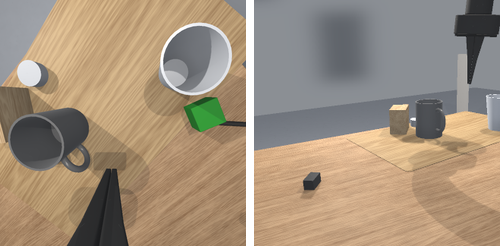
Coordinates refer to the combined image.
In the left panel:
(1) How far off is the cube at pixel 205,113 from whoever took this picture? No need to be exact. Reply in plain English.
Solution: Depth: 23 centimetres.
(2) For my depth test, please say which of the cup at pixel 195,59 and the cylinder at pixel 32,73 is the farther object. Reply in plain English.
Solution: The more distant is the cylinder.
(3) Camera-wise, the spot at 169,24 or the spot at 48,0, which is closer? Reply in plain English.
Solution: Pretty sure it's the spot at 169,24.
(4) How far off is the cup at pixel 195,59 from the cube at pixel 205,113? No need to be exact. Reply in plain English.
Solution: roughly 8 centimetres
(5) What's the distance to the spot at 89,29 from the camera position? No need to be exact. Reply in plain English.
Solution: 26 centimetres.
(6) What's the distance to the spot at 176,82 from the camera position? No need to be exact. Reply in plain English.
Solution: I'd say 26 centimetres.
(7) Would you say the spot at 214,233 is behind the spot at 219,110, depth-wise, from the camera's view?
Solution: Yes.
